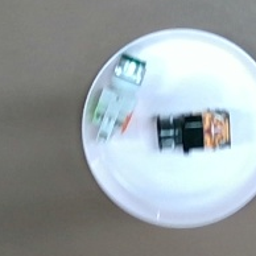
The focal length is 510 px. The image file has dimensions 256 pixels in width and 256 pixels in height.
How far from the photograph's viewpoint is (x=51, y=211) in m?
0.52

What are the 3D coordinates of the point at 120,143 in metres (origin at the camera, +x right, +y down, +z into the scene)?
(-0.006, 0.015, 0.499)

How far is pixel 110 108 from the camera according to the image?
18.19 inches

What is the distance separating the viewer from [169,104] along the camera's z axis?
49.0cm

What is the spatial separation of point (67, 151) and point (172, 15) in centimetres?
16.5

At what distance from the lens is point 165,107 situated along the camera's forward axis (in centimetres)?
49.1

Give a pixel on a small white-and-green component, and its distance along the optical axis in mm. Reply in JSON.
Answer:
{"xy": [114, 107], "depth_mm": 462}

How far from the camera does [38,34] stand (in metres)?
0.50

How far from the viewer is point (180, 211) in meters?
0.50

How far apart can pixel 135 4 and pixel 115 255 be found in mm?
248

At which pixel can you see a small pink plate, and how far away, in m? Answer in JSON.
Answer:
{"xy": [182, 197], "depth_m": 0.499}

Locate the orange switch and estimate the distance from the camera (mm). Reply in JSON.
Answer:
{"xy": [196, 129], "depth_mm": 467}

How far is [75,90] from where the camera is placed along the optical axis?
0.50 metres

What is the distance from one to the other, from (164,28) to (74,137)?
0.14 m

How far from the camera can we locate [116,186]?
49.9 centimetres

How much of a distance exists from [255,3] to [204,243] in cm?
23.9

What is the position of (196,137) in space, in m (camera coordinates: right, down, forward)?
(0.063, 0.009, 0.470)
